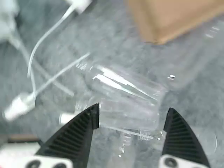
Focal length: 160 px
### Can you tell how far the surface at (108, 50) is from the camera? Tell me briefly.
From the lens, the surface at (108, 50) is about 8.5 in away.

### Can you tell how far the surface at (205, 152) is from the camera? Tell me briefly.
From the lens, the surface at (205, 152) is about 11.2 in away.

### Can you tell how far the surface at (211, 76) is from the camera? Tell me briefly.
From the lens, the surface at (211, 76) is about 9.5 in away.

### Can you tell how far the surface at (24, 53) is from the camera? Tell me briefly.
From the lens, the surface at (24, 53) is about 8.2 in away.

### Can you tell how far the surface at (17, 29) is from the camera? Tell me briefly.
From the lens, the surface at (17, 29) is about 7.8 in away.

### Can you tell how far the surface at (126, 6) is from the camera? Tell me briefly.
From the lens, the surface at (126, 6) is about 8.0 in away.

